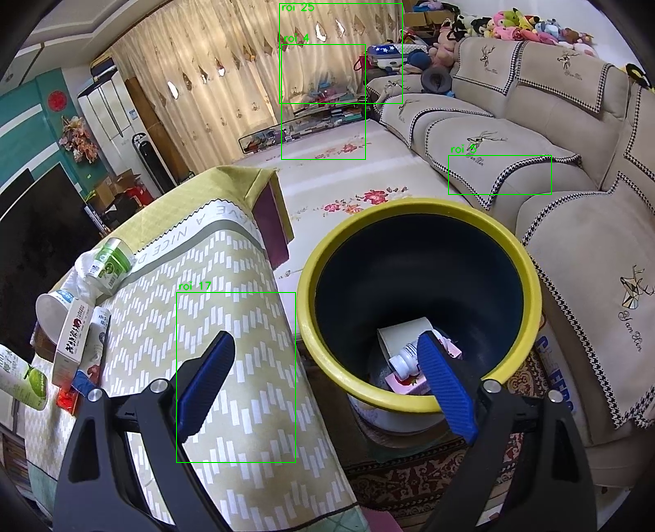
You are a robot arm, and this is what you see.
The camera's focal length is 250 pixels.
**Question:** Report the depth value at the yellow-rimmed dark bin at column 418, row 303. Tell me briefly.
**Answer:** Estimated at 36.2 cm.

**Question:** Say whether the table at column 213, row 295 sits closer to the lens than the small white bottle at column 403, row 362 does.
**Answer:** yes

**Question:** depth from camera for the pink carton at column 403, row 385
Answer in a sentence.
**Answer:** It's about 32.8 cm away.

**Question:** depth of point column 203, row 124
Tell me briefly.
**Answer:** 216.6 cm.

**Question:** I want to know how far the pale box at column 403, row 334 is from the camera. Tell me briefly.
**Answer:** Somewhere near 37.4 cm.

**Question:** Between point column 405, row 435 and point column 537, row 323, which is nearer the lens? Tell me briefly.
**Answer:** Point column 537, row 323.

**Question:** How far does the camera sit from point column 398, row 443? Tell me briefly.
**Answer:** About 36.6 cm from the camera.

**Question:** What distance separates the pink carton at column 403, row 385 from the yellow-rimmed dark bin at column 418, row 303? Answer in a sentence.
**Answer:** I get 12.5 cm.

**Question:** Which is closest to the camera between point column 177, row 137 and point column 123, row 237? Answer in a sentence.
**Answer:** Point column 123, row 237 is nearer the lens.

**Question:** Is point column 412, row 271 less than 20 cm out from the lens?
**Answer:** no

